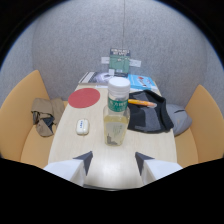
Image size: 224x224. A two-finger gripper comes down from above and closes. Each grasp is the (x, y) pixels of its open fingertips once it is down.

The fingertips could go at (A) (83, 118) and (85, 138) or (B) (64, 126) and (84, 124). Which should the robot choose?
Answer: A

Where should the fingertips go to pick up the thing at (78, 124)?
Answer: [[74, 128], [92, 127]]

